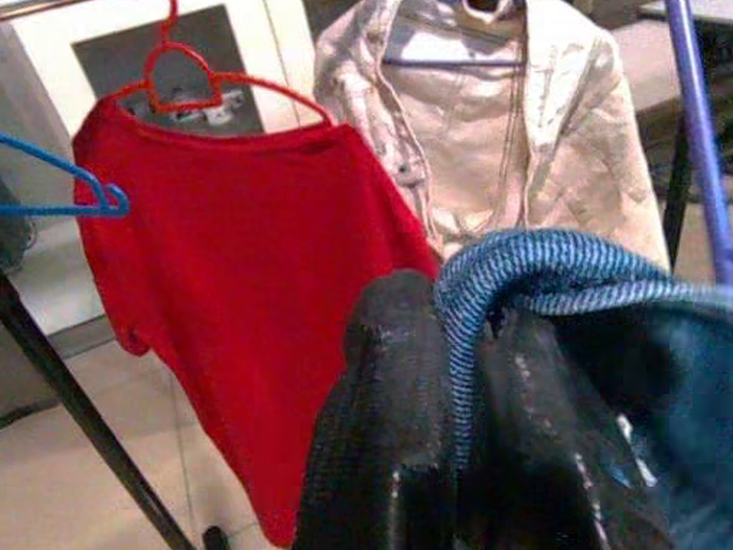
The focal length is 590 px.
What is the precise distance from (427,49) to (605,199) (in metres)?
0.254

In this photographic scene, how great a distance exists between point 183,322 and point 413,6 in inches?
16.20

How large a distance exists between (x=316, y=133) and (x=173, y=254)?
21.3cm

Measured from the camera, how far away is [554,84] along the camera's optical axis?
0.556 metres

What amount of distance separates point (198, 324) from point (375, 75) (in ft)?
1.067

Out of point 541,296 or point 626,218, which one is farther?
point 626,218

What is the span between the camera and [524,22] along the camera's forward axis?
0.553 metres

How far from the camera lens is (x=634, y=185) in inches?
23.91

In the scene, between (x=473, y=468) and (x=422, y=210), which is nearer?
(x=473, y=468)

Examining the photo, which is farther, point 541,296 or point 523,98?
point 523,98

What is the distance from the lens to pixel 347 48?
0.615 meters

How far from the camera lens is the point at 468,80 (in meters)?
0.600

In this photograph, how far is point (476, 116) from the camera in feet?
2.018

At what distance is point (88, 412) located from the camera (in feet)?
1.864

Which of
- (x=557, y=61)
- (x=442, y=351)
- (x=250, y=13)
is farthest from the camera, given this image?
(x=250, y=13)

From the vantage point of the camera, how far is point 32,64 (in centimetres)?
83.6

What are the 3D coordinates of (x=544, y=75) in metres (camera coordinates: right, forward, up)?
(0.173, 0.553, 0.194)

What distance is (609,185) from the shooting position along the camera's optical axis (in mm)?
623

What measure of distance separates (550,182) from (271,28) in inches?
20.90

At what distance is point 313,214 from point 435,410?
1.481ft

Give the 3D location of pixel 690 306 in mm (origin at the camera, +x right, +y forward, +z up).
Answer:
(45, 80, -5)

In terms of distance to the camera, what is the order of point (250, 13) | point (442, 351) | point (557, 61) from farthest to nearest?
point (250, 13), point (557, 61), point (442, 351)

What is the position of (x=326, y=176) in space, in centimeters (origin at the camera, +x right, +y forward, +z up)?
(-3.3, 48.1, 8.0)
